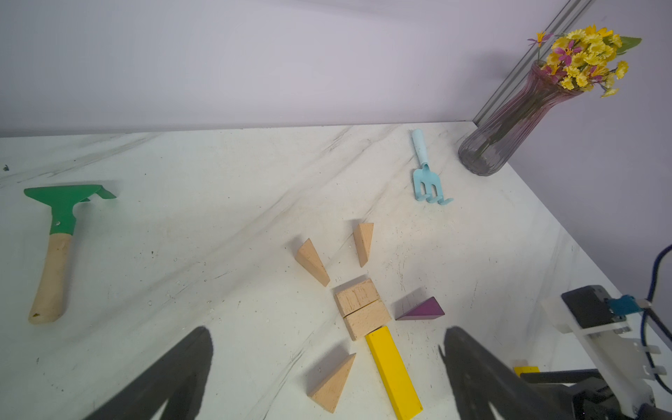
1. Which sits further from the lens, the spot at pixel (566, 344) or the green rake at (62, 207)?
the spot at pixel (566, 344)
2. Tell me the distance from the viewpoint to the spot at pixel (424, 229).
17.4 inches
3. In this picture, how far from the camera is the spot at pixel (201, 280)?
12.0 inches
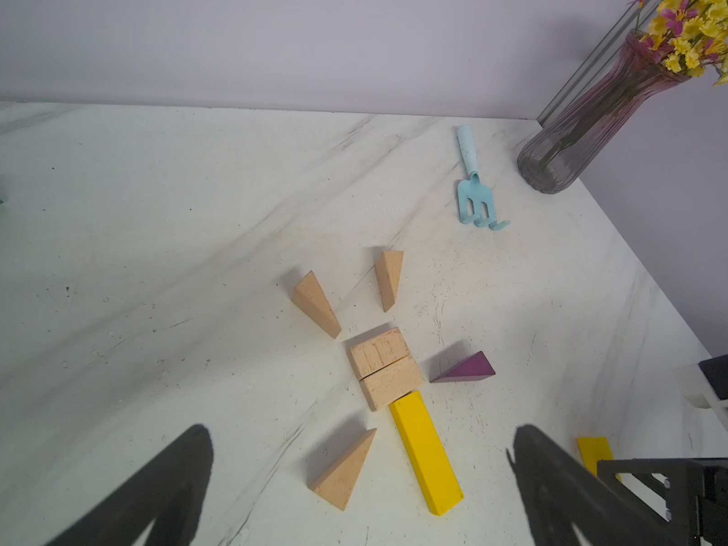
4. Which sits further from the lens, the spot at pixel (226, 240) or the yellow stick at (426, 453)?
the spot at pixel (226, 240)
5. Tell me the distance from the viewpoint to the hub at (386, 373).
11.8 inches
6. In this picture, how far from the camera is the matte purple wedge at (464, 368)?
12.5 inches
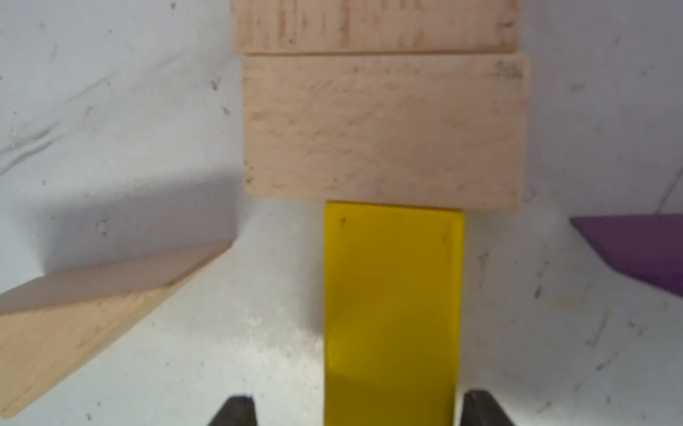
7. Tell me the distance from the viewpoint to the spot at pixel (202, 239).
4.8 inches
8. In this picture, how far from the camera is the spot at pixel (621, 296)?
4.0 inches
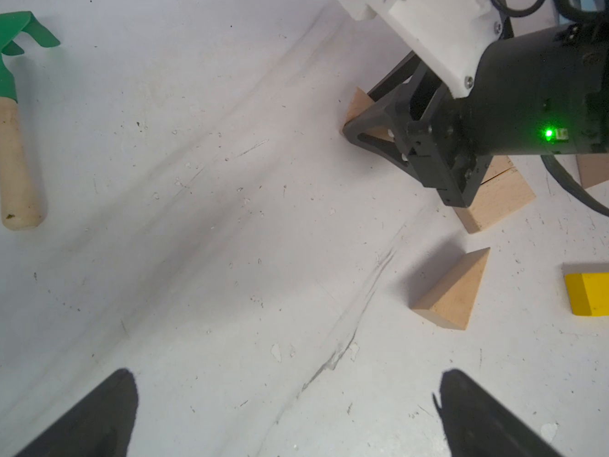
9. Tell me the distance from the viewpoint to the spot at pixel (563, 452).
9.1 inches
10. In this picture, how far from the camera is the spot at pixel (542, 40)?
5.9 inches
